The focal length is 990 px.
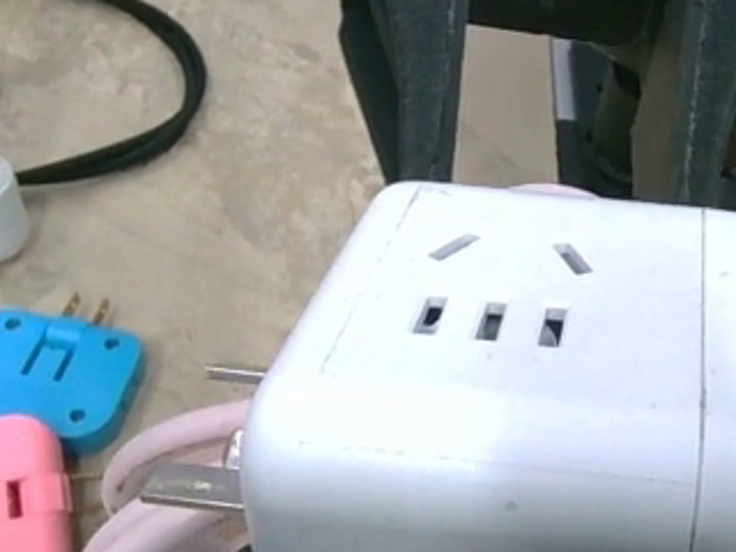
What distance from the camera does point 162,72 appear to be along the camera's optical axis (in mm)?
580

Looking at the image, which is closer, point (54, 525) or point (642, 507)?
point (642, 507)

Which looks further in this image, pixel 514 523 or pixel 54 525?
pixel 54 525

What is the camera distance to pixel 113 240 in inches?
19.97

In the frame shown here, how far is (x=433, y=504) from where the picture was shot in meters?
0.088

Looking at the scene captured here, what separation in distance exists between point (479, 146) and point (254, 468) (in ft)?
1.584

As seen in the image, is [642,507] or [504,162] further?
[504,162]

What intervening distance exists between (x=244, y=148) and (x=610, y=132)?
0.190m

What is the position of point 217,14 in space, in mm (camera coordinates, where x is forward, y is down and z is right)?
(612, -147, -80)

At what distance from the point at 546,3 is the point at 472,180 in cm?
35.0

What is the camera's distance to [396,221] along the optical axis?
0.392 ft

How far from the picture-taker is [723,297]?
0.100 m

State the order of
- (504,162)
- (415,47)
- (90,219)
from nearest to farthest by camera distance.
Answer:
1. (415,47)
2. (90,219)
3. (504,162)

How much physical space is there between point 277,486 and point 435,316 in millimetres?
25

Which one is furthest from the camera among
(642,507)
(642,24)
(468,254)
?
(642,24)

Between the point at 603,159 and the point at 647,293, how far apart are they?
445 millimetres

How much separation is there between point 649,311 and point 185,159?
0.461 m

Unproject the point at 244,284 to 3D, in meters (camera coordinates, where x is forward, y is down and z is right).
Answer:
(0.494, 0.005, -0.054)

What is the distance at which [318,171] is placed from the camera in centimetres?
54.3

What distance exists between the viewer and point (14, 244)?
485 millimetres

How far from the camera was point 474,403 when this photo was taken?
9.0cm

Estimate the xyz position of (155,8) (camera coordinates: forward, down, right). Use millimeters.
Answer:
(595, -145, -110)

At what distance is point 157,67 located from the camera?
0.581 meters
